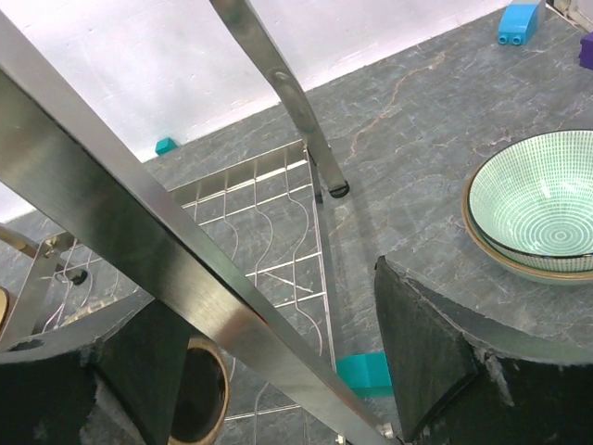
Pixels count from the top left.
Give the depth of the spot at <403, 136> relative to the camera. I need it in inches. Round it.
Close to 18 inches.
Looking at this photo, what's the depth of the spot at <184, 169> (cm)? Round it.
The camera is 60 centimetres from the spot at <184, 169>.
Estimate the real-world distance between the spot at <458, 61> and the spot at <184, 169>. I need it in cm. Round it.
My estimate is 40 centimetres.
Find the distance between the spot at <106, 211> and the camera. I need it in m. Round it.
Roughly 0.08 metres.
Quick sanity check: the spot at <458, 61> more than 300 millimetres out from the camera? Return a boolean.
True
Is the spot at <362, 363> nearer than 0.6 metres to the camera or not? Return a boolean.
True
